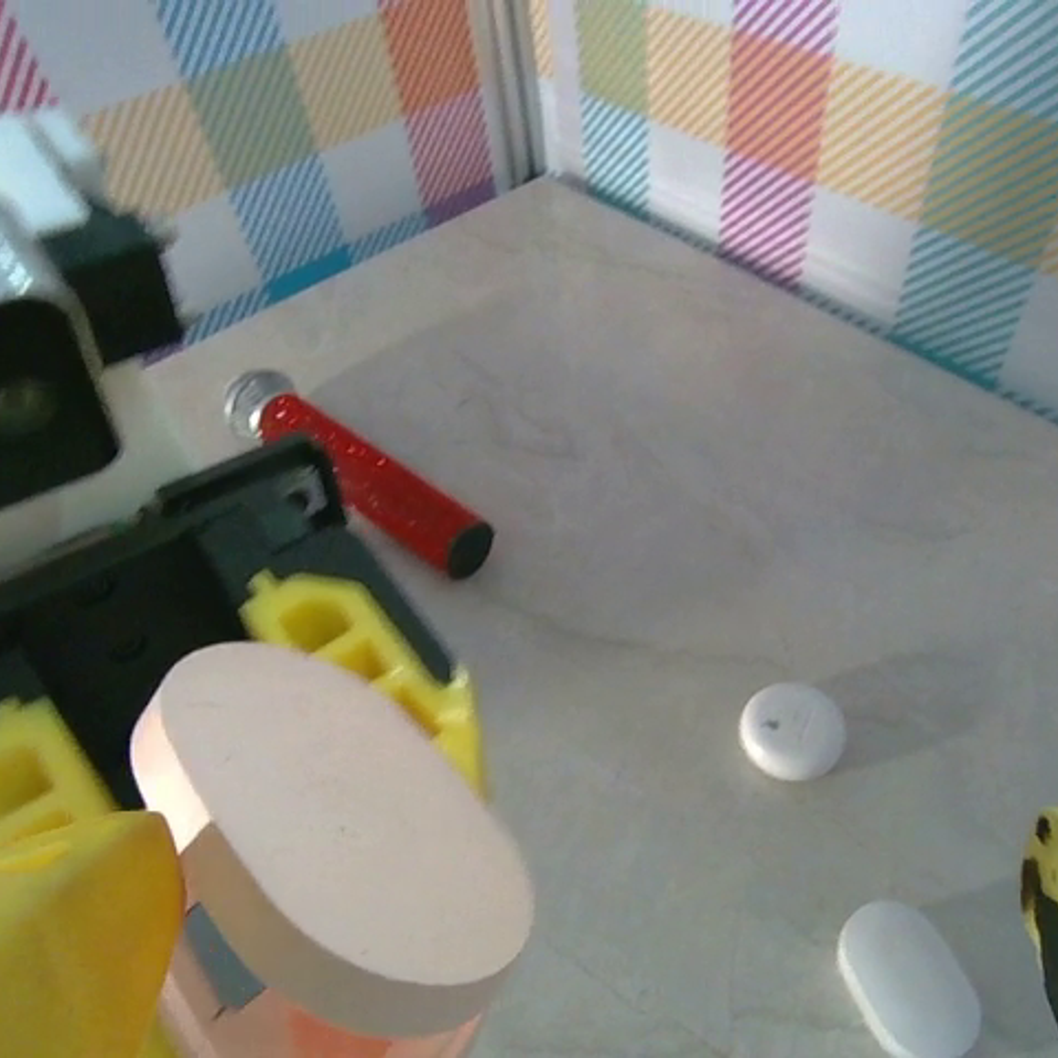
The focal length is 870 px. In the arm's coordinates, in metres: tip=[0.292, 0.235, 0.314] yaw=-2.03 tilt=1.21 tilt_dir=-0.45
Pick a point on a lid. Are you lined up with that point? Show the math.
Lid: pixel (336, 847)
Going straight down, the gripper lands: below the picture
Error right in the picture ≈ -0.030 m
Error up in the picture ≈ 0.004 m
Picture right, in the arm's axes = (cos(yaw), sin(yaw)) = (cos(-2.03), sin(-2.03)) = (-0.443, -0.896)
Picture up, in the arm's axes = (-sin(yaw), cos(yaw)) = (0.896, -0.443)
Move = error right × picture right + error up × picture up = -0.030 × (-0.443, -0.896) + 0.004 × (0.896, -0.443) = (0.017, 0.025) m
Target = tip + move = (0.292, 0.235) + (0.017, 0.025) = (0.309, 0.260) m
Distance to move = √(0.017² + 0.025²) = 0.030 m
Lined up (within 0.02 m)? 0.030 ≥ 0.02, so no
